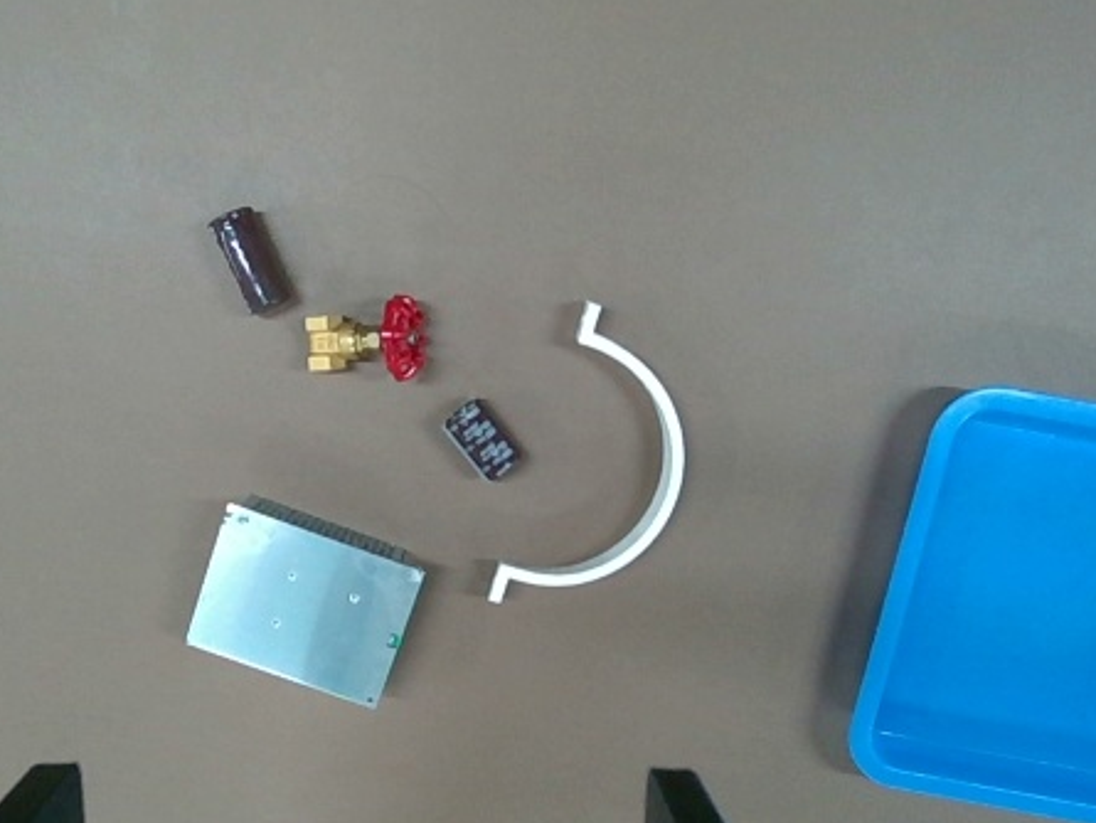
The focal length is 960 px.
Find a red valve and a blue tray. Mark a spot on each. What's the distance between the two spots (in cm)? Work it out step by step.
Red valve: pixel (402, 336), depth ≈ 56.7 cm
Blue tray: pixel (1038, 656), depth ≈ 62.1 cm
Difference across the image ≈ 46.3 cm
Depth difference = 62.1 − 56.7 = 5.4 cm
Straight-line distance = √(difference across the image² + depth difference²) = √(46.3² + 5.4²) = 46.6 cm
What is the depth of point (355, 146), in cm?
58.9
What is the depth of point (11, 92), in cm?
59.3
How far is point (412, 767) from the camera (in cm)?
65.6
